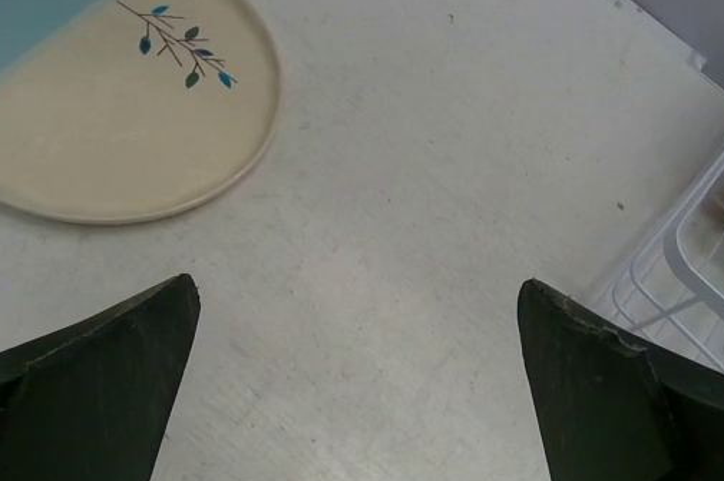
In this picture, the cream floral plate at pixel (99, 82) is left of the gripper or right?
Left.
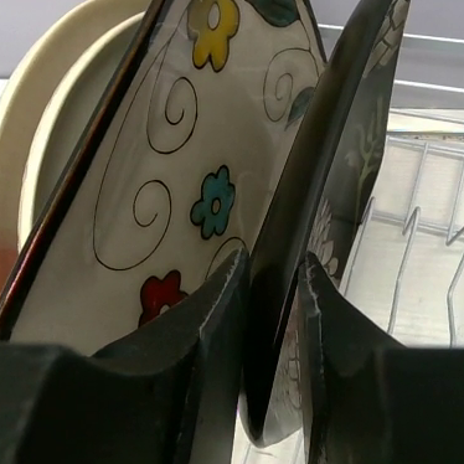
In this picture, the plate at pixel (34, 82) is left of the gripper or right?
Left.
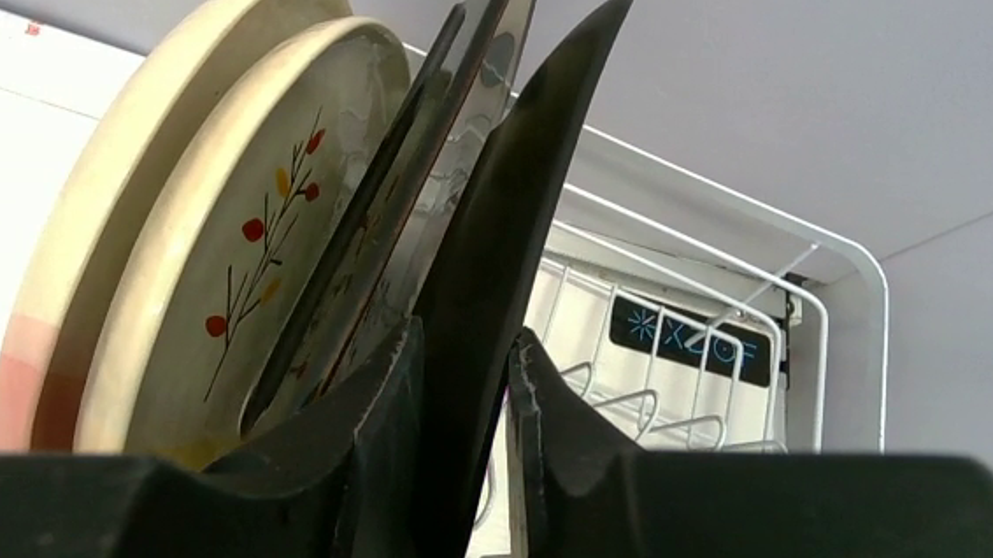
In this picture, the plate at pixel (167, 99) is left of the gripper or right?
Left.
